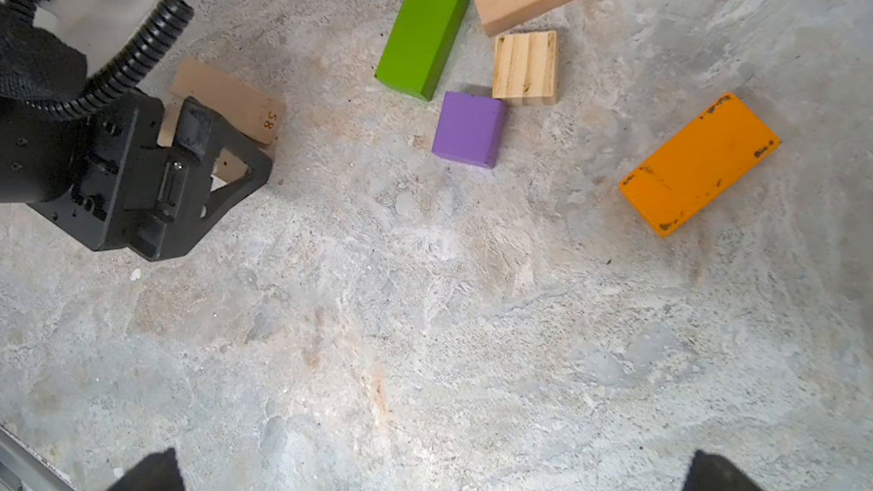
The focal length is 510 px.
Q1. Using the usual image convention with the origin at the top-left corner, which has a greater row index: the purple cube near (469, 130) or the green bar?
A1. the purple cube

Q2. Trimming the image from the bottom edge upward, which of the purple cube near (469, 130) or the green bar stays visible longer?
A2. the green bar

